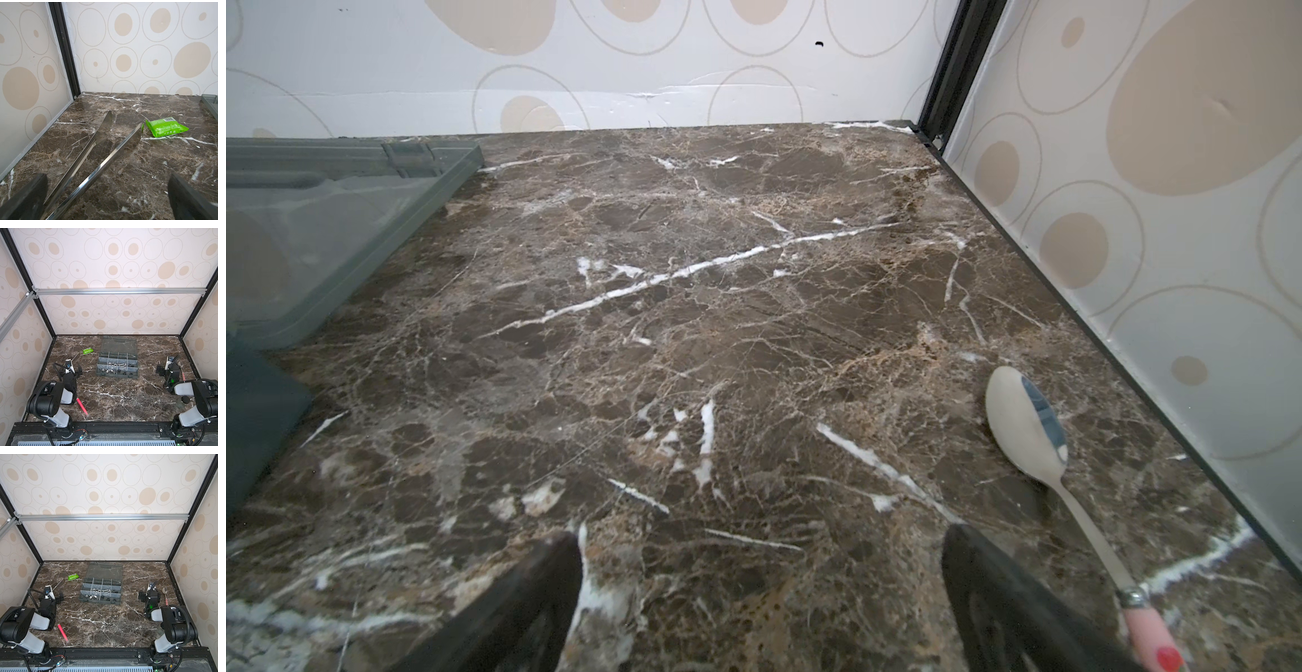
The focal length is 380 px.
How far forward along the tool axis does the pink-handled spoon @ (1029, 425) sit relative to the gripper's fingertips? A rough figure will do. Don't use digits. three inches
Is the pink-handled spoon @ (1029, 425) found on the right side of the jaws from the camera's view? yep
